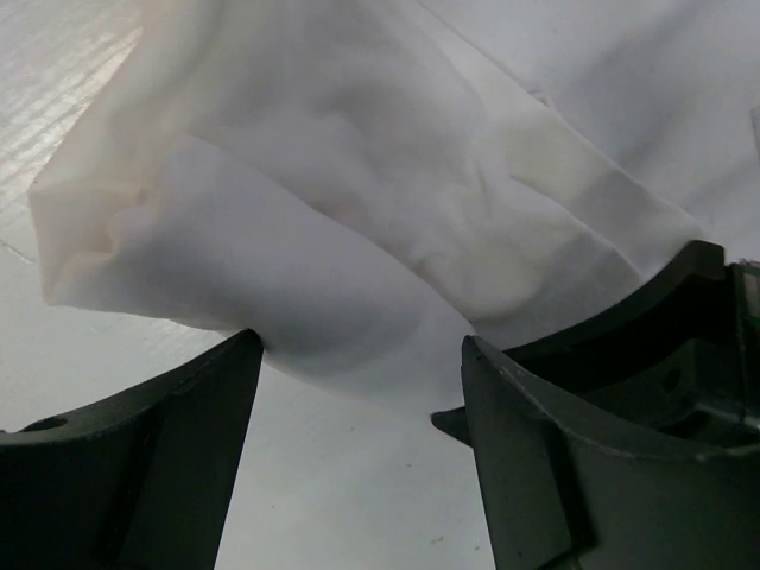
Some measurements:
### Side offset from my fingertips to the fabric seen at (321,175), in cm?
left 1.7 centimetres

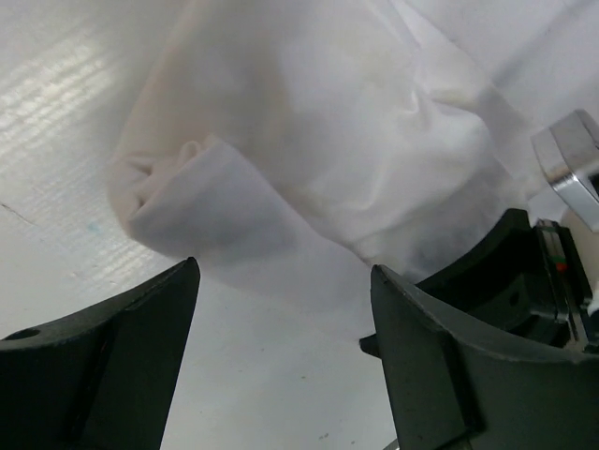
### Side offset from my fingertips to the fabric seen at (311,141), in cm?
right 1.2 centimetres

